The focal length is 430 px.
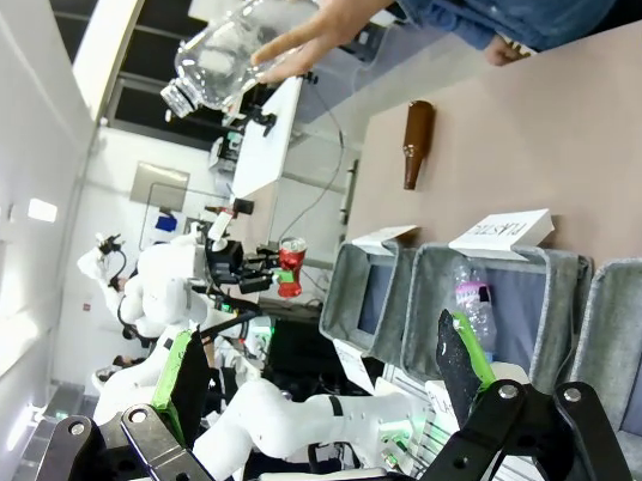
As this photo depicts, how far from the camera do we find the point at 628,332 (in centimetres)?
40.3

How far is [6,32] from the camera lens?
1933 mm

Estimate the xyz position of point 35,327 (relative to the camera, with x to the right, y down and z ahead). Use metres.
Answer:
(-2.684, 0.841, 3.483)

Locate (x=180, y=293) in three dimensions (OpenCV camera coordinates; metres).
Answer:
(-0.281, 0.108, 0.847)

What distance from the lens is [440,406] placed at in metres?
0.604

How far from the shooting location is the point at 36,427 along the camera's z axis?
358.4cm

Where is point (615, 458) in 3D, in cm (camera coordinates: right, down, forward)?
(6.4, 4.7, 7.1)

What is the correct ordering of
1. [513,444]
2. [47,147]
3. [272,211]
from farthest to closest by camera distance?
[47,147] > [272,211] > [513,444]

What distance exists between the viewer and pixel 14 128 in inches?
99.52

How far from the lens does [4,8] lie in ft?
5.886

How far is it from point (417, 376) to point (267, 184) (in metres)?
1.485

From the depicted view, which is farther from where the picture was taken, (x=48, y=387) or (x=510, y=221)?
(x=48, y=387)

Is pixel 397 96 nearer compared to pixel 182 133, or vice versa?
pixel 397 96

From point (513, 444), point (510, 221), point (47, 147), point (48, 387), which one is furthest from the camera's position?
point (48, 387)

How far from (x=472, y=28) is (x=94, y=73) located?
5093 mm

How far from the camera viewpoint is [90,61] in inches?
176.12

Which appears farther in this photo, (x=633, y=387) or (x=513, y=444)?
(x=633, y=387)

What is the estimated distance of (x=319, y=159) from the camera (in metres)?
2.382

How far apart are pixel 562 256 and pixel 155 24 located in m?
5.941

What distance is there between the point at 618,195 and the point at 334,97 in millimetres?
3894

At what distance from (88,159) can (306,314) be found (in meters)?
4.339

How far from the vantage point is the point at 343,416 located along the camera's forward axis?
3.080ft

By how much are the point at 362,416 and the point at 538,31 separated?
864 mm
